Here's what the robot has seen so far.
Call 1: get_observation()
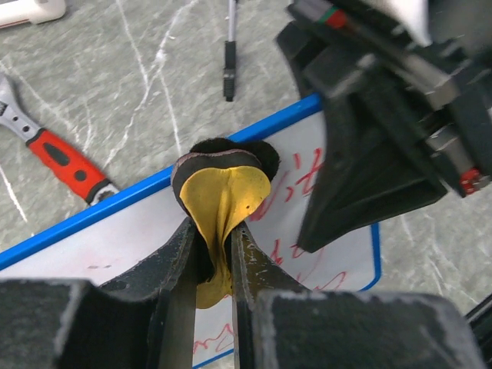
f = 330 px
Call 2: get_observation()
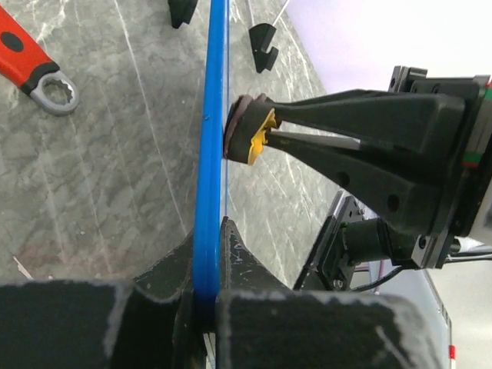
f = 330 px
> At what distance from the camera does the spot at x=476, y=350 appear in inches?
Somewhere near 36.1 inches.
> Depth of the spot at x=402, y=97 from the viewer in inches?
Around 5.4 inches.
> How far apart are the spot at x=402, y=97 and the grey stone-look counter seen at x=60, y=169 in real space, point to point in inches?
Around 8.6 inches, point to point.
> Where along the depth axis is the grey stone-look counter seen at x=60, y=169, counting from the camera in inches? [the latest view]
9.1 inches from the camera.
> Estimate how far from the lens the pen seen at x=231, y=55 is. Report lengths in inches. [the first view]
Somewhere near 15.1 inches.
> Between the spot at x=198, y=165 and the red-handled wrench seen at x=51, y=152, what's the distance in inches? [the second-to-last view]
About 12.3 inches, straight-line.
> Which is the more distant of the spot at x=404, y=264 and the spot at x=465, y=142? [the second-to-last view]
The spot at x=404, y=264 is further away.
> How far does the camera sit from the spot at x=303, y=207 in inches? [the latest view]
Around 18.7 inches.
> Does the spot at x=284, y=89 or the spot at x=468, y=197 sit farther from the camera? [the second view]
The spot at x=284, y=89.
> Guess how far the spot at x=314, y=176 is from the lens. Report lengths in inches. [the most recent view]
It's about 20.9 inches away.
